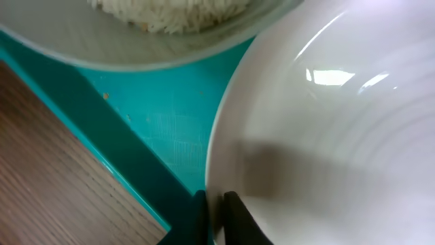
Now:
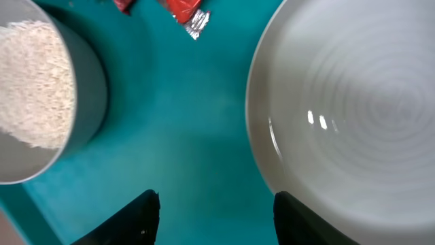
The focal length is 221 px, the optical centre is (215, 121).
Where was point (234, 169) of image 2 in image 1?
out of view
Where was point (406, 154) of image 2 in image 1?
out of view
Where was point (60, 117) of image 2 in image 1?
out of view
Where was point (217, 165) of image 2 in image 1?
out of view
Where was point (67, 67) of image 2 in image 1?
out of view
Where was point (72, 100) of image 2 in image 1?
out of view
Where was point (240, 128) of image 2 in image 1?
out of view
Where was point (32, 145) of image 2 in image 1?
[153, 25]
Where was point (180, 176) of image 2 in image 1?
out of view
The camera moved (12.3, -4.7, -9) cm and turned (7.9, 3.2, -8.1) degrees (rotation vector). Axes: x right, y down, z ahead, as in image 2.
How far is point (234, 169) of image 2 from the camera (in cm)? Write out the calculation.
Match in image 1: out of view, so can't triangulate
Depth by eye ~ 16.4 cm
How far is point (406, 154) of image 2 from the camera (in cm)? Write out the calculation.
Match in image 1: out of view, so can't triangulate
Depth by eye ~ 14.2 cm
